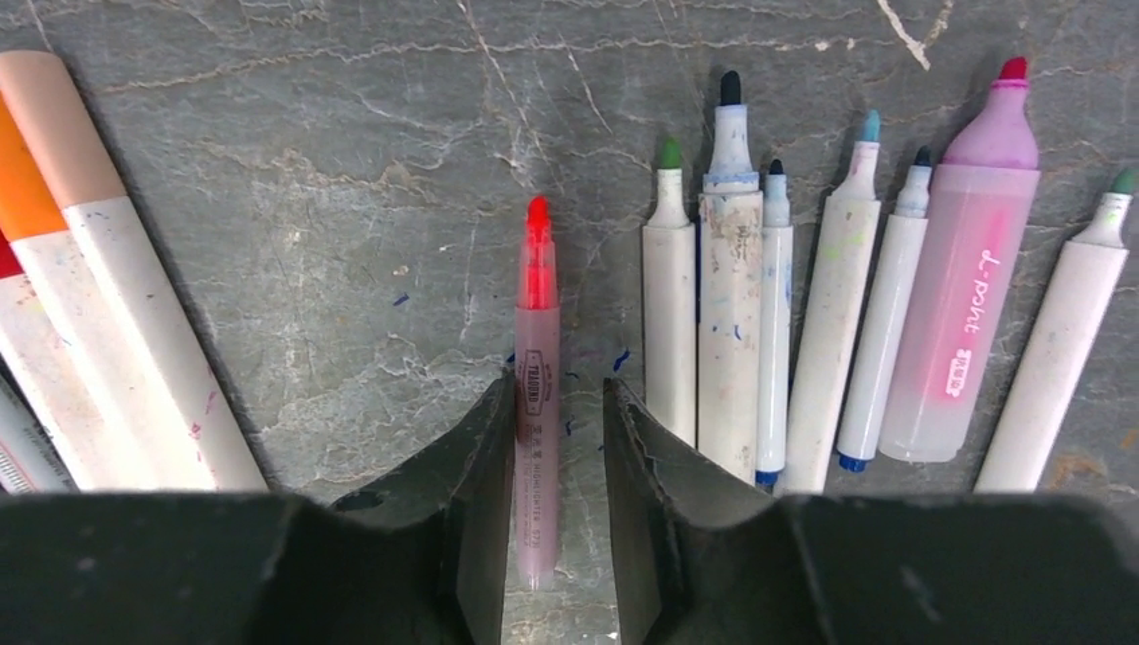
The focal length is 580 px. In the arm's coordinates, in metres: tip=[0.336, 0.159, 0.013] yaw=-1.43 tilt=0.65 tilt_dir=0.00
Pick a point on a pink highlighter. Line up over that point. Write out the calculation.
Pink highlighter: pixel (537, 335)
Going straight down, the gripper lands at: (560, 389)
Offset right in the picture ≈ -0.006 m
Offset up in the picture ≈ 0.016 m
Picture right, in the arm's axes = (cos(yaw), sin(yaw)) = (cos(-1.43), sin(-1.43)) = (0.140, -0.990)
Picture up, in the arm's axes = (-sin(yaw), cos(yaw)) = (0.990, 0.140)
Move = offset right × picture right + offset up × picture up = -0.006 × (0.140, -0.990) + 0.016 × (0.990, 0.140) = (0.015, 0.008) m
Goal = tip + move = (0.336, 0.159) + (0.015, 0.008) = (0.351, 0.167) m
Distance to move = √(0.015² + 0.008²) = 0.017 m
Lined up to begin with (within 0.02 m)? 0.017 < 0.02, so yes
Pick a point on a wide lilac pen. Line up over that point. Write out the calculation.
Wide lilac pen: pixel (961, 296)
Going straight down, the gripper lands at: (560, 389)
Offset right in the picture ≈ 0.099 m
Offset up in the picture ≈ 0.024 m
Picture right, in the arm's axes = (cos(yaw), sin(yaw)) = (cos(-1.43), sin(-1.43)) = (0.140, -0.990)
Picture up, in the arm's axes = (-sin(yaw), cos(yaw)) = (0.990, 0.140)
Move = offset right × picture right + offset up × picture up = 0.099 × (0.140, -0.990) + 0.024 × (0.990, 0.140) = (0.038, -0.095) m
Goal = tip + move = (0.336, 0.159) + (0.038, -0.095) = (0.374, 0.064) m
Distance to move = √(0.038² + (-0.095)²) = 0.102 m
Lined up to begin with (within 0.02 m)? 0.102 ≥ 0.02, so no
